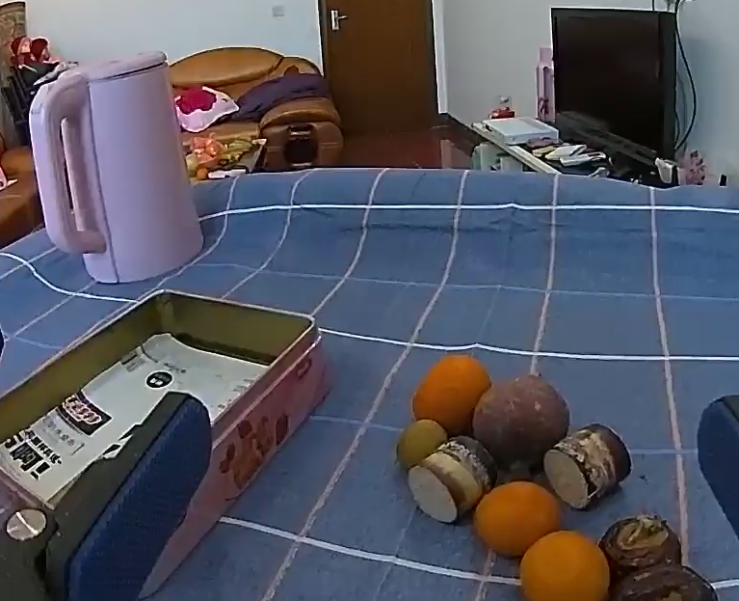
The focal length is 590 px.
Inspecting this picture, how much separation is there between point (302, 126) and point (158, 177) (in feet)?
9.583

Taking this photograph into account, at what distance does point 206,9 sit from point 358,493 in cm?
435.8

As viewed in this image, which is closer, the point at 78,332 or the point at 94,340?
the point at 94,340

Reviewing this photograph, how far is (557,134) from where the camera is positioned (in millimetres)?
2150

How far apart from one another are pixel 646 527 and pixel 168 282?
469 millimetres

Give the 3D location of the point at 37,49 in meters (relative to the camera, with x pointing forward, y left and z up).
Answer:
(3.520, 2.479, 1.685)

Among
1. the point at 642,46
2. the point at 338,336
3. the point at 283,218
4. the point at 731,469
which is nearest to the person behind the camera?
the point at 731,469

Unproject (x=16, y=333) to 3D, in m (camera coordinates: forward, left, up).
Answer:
(0.479, 0.328, -0.040)

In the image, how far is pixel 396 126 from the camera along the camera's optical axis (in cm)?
447.4

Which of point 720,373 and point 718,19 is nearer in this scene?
point 720,373

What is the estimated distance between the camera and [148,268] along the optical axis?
570mm

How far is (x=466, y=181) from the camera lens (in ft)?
1.788

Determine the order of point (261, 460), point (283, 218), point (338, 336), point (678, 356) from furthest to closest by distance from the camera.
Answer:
point (283, 218) > point (338, 336) > point (678, 356) > point (261, 460)

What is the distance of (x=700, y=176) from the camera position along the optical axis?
1.421 meters

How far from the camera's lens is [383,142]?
4209 mm

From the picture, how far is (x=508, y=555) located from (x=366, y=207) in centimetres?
38.6

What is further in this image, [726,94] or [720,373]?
[726,94]

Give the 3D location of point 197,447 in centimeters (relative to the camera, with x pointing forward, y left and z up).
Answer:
(10.9, 3.3, -2.8)

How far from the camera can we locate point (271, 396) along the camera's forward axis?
0.321 meters

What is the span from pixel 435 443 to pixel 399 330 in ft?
0.497

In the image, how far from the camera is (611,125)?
5.833 ft

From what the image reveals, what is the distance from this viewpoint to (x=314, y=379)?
1.186ft

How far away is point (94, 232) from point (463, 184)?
364mm
